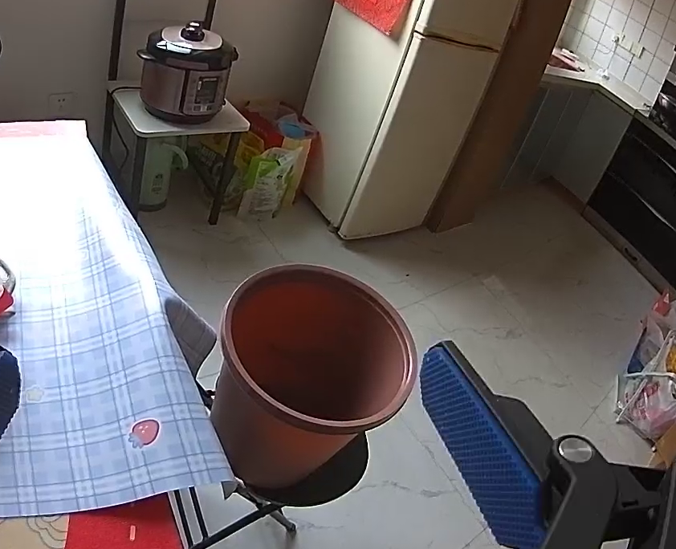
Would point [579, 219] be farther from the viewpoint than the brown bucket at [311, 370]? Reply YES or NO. YES
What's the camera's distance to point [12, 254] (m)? Roughly 0.489 m
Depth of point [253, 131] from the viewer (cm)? Roughly 181.9 cm
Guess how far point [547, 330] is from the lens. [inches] Roughly 78.9 in
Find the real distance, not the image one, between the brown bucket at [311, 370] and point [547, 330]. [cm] Roughly 156.2 cm
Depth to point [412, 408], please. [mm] Roughly 1481 mm
